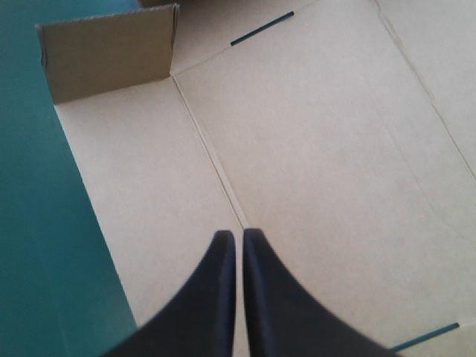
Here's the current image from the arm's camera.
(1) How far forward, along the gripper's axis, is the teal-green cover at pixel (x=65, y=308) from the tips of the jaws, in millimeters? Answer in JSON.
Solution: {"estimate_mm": 157}
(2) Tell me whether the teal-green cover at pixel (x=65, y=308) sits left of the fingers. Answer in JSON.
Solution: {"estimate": true}
